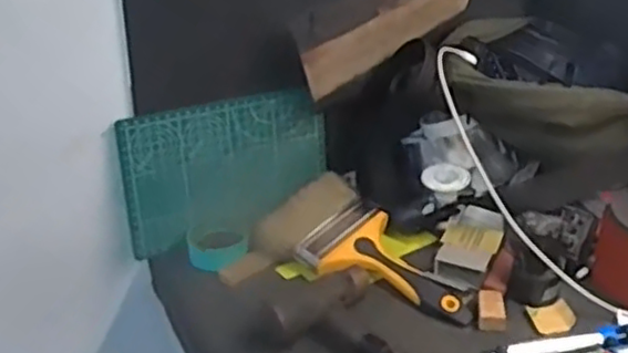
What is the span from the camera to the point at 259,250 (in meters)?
0.77

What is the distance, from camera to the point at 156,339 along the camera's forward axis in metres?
0.88

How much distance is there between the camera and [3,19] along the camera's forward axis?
1.935 feet

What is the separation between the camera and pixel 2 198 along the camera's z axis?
0.75m

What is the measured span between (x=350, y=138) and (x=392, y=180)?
7.1cm

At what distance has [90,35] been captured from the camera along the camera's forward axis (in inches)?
27.09

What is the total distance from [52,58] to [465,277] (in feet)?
1.41

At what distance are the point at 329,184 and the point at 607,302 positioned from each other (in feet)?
1.01

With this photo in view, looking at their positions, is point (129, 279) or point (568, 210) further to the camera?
point (129, 279)

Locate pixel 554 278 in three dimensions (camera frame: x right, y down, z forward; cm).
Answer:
(23.0, 9.7, 69.2)

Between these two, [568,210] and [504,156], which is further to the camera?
[504,156]

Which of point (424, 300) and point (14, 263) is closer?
point (424, 300)

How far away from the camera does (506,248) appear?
0.74m

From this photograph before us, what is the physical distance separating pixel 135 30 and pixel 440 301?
38.5cm

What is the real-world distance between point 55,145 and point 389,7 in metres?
0.35

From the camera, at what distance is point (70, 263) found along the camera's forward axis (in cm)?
81.0

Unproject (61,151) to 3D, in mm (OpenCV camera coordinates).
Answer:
(-236, -27, 744)

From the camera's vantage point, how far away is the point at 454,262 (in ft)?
2.42

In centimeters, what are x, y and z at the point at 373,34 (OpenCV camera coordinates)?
(6.3, -14.8, 75.6)

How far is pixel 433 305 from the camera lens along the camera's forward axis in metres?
0.70

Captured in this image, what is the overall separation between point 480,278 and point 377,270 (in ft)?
0.33
